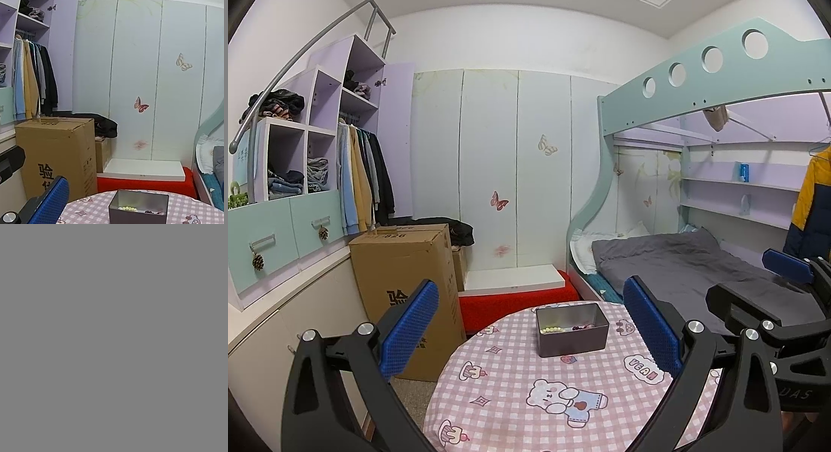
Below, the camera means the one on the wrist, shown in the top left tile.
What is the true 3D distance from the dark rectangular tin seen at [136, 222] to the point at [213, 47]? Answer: 154 cm.
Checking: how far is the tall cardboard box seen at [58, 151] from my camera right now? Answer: 104 cm.
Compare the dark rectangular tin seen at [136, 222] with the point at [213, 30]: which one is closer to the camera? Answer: The dark rectangular tin seen at [136, 222].
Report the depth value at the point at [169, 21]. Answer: 148 cm.
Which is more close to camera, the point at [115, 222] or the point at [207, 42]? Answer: The point at [115, 222].
